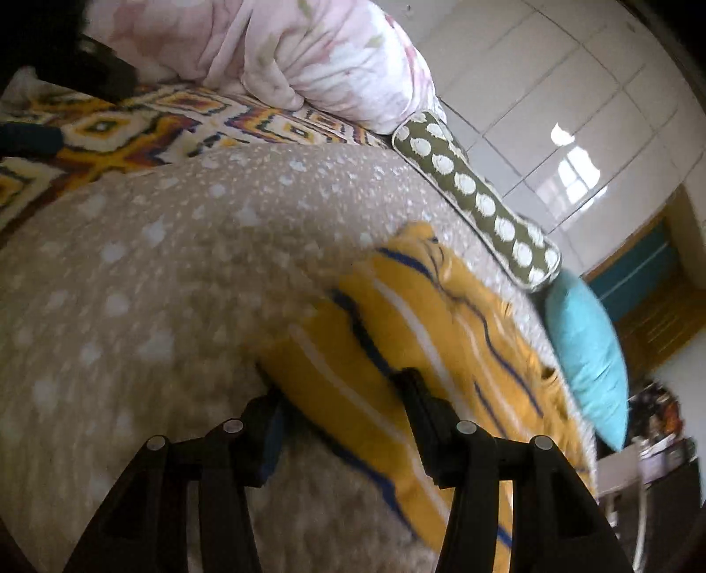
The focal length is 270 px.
more remote of the green polka-dot bolster at column 477, row 199 and the beige spotted bedcover at column 155, row 264: the green polka-dot bolster
distance from the spot at pixel column 375, row 86 to the green polka-dot bolster at column 477, row 199: 25.7 centimeters
the spot at pixel column 176, row 133 z distance from camera: 14.0 centimeters
estimated depth of the spot at pixel column 412, row 424: 8.8 centimeters
